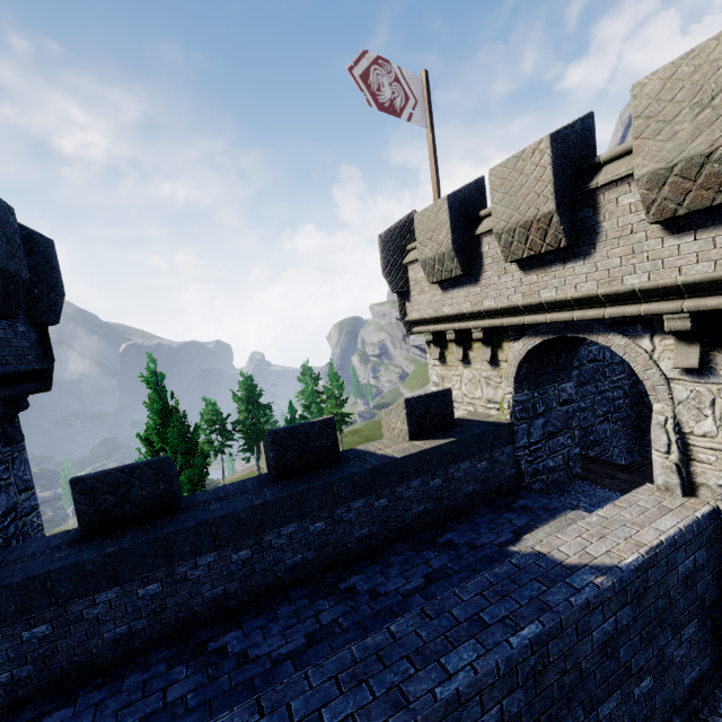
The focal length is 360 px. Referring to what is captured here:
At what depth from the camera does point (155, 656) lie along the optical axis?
17.3 ft

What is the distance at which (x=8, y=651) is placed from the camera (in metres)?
4.70

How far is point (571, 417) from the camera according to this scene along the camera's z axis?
9430mm

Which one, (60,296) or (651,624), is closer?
(651,624)

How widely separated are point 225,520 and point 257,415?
3664 centimetres

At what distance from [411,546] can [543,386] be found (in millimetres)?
4990

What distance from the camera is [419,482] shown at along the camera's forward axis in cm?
744

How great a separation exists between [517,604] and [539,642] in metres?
0.39

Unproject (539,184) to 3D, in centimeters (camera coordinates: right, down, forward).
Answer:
(302, -298, 609)

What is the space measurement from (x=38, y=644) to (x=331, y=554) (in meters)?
4.18

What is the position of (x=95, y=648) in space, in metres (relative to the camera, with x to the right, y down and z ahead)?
(-3.76, 4.06, 5.11)

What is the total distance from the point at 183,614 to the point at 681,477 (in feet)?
26.5

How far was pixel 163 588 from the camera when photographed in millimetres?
5457

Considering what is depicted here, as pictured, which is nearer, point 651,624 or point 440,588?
point 651,624

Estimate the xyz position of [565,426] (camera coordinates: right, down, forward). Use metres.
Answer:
(5.30, 1.71, 9.34)

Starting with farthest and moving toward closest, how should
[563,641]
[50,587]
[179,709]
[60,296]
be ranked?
[60,296] → [50,587] → [179,709] → [563,641]

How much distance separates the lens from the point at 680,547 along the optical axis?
4.93 meters

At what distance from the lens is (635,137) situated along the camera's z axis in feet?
15.8

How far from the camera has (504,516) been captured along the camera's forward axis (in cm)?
766

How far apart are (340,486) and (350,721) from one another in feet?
12.0

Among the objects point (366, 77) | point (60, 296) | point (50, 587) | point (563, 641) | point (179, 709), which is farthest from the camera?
point (366, 77)

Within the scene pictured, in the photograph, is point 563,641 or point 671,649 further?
point 671,649

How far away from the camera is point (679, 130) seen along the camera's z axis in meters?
4.39
